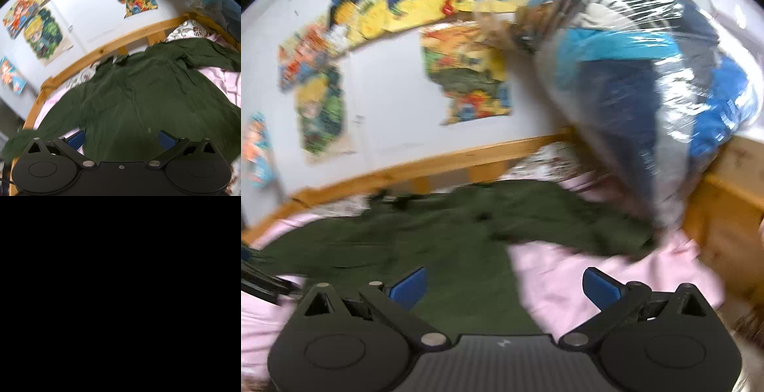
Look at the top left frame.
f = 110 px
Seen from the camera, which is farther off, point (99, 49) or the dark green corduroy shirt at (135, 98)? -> point (99, 49)
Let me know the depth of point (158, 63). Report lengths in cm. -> 46 cm
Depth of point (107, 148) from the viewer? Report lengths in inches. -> 14 in
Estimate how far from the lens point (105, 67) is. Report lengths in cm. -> 53 cm
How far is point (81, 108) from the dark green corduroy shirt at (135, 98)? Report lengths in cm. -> 22 cm
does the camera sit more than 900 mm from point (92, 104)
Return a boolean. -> false
